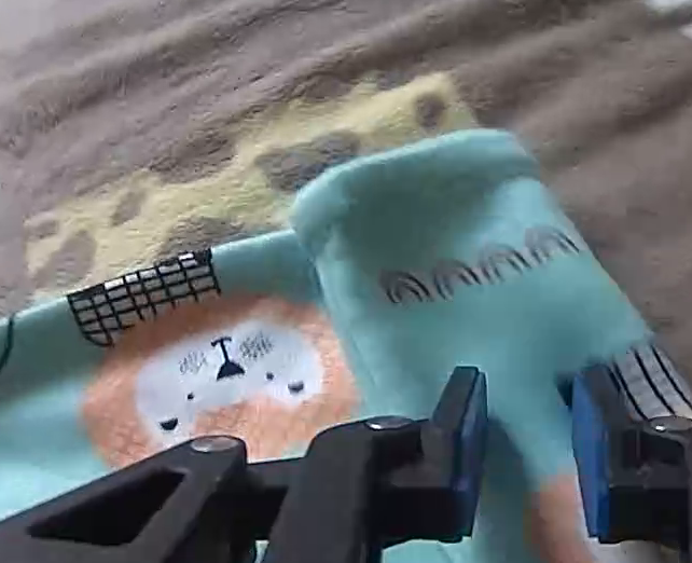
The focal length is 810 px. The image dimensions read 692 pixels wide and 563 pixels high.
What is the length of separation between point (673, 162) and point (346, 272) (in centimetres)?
9.4

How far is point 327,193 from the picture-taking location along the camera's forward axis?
0.610ft

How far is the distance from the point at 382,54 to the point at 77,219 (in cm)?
10.9

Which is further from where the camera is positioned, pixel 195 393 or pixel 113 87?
pixel 113 87

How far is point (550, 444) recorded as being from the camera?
0.139 metres

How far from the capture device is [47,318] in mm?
188

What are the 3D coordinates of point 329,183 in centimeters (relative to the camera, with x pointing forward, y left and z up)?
(18.6, 0.4, 2.3)

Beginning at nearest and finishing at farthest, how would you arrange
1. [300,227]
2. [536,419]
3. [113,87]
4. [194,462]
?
[194,462] < [536,419] < [300,227] < [113,87]

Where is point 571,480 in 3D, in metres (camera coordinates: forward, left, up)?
(0.135, -0.038, -0.036)

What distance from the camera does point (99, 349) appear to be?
189 mm

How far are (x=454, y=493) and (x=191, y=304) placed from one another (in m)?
0.112

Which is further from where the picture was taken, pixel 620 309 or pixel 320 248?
pixel 320 248

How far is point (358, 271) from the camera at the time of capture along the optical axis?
6.94 inches

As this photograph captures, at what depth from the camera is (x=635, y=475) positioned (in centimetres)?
9.6

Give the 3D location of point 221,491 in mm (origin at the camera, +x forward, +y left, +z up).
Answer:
(88, 15, -24)

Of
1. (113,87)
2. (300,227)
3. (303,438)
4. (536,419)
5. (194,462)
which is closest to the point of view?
(194,462)

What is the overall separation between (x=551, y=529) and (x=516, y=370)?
3.2 centimetres

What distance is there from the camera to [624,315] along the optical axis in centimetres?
16.0

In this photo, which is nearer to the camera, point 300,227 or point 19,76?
point 300,227

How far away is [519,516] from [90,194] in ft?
0.539

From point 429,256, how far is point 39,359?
0.099m

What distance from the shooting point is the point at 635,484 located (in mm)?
94

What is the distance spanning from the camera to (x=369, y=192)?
0.184 m
